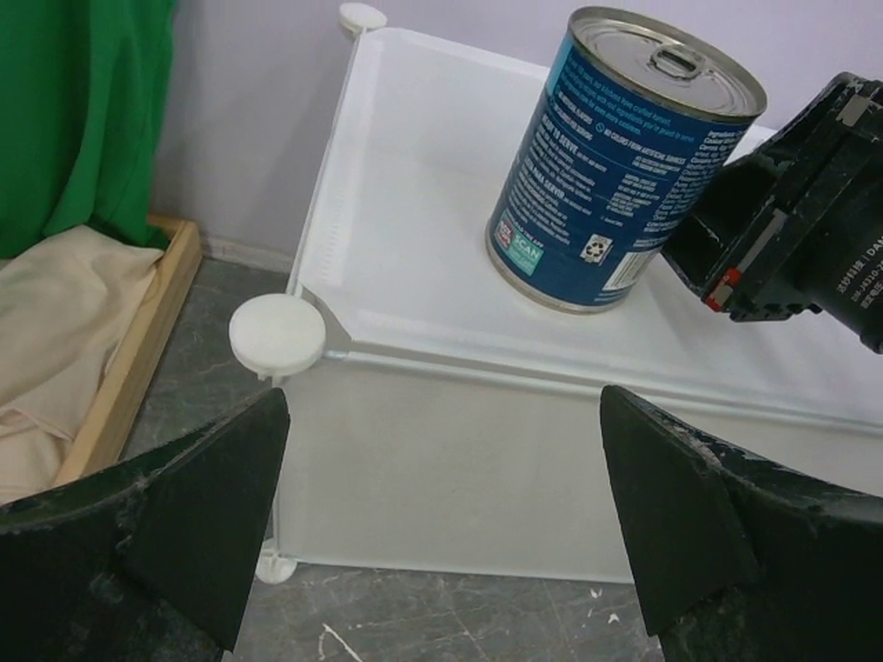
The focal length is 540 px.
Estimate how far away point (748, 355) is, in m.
0.277
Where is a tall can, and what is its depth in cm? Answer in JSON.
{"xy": [645, 109], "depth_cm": 19.4}
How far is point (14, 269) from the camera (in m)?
0.461
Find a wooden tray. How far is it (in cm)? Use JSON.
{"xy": [100, 442], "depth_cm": 42.4}
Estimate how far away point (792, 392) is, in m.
0.266
